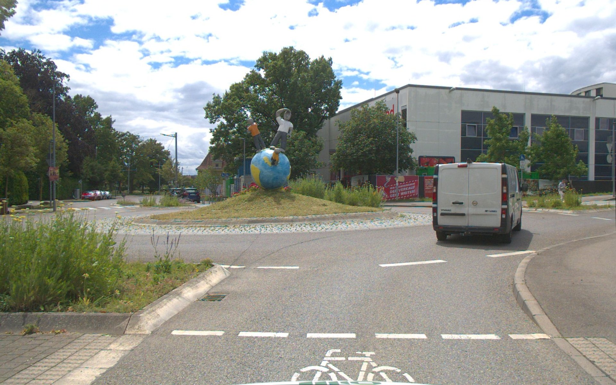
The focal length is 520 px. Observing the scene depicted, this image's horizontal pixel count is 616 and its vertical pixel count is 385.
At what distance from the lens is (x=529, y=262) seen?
903 centimetres

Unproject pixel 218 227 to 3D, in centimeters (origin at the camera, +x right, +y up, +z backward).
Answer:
(-317, -121, -1741)

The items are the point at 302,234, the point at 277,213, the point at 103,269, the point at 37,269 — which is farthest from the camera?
the point at 277,213

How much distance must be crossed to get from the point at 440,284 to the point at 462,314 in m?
1.77

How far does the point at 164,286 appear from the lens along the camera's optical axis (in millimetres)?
6956

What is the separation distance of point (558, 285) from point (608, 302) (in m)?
0.88

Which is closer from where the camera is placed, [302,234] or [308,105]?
[302,234]

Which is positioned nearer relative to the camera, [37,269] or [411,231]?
[37,269]

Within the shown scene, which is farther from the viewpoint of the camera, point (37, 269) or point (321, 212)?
point (321, 212)

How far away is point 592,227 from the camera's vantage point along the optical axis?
55.3 ft

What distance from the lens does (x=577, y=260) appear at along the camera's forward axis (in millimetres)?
9120

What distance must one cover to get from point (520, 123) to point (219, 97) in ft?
105

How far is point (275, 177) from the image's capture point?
75.7 ft

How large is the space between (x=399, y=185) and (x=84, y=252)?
119ft

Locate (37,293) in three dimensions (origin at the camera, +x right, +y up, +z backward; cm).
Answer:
(-320, -116, -602)

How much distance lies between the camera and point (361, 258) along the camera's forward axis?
34.3 ft

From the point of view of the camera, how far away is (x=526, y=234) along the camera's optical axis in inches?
577

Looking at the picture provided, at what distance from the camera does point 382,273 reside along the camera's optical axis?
879 cm

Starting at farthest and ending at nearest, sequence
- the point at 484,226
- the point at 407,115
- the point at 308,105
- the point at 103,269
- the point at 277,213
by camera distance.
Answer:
the point at 308,105 → the point at 407,115 → the point at 277,213 → the point at 484,226 → the point at 103,269

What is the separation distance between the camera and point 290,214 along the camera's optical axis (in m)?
18.9

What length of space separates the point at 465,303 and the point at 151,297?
13.1 feet

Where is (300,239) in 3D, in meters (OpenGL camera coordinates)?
(-0.33, -1.26, -13.78)

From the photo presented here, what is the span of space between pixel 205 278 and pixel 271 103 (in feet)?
170
